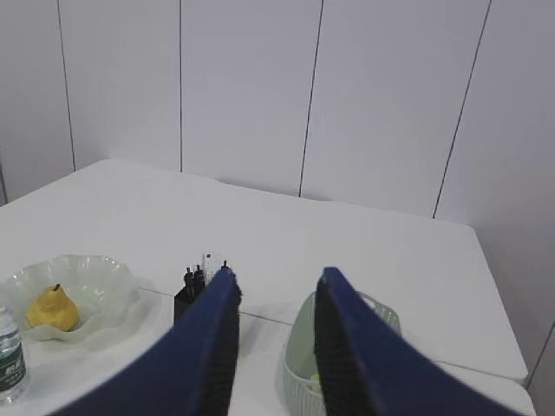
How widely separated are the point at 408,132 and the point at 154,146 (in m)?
0.81

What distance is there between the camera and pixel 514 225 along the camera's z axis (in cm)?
115.2

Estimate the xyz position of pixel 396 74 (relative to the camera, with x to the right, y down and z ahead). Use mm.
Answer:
(303, -302, 1101)

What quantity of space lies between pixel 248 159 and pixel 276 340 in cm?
71.0

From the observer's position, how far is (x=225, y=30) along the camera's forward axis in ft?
3.92

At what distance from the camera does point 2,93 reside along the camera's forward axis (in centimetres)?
152.3

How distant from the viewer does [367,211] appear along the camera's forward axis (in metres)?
1.25

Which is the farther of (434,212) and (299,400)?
(434,212)

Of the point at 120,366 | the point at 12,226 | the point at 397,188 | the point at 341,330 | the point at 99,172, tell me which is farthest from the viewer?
the point at 99,172

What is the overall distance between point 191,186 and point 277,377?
0.77 m

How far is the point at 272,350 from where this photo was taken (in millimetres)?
714

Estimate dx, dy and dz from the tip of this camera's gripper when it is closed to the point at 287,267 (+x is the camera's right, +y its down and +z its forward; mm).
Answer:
(20, 145, 828)

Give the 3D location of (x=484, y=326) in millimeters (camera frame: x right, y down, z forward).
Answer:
(389, 257, 815)

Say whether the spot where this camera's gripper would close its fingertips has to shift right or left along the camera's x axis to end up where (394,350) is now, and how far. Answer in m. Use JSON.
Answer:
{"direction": "right", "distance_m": 0.022}

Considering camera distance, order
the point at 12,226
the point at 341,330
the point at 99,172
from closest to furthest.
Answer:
the point at 341,330
the point at 12,226
the point at 99,172

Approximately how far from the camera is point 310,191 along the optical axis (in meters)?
1.32

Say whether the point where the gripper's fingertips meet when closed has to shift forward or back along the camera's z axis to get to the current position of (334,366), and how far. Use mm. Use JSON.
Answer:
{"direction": "back", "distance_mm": 27}

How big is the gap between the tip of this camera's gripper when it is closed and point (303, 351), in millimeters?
628

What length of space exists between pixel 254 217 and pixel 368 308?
107.2 cm

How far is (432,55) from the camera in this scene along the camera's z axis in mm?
1056

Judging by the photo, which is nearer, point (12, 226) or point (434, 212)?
point (12, 226)

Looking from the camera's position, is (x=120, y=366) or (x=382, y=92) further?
(x=382, y=92)

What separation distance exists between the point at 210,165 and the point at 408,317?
812 millimetres

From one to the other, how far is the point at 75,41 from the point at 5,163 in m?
0.63

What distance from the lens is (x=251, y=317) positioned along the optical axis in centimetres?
78.6

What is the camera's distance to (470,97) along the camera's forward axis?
106.1 centimetres

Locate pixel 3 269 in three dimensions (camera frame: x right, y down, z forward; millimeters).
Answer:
(-545, 156, 849)
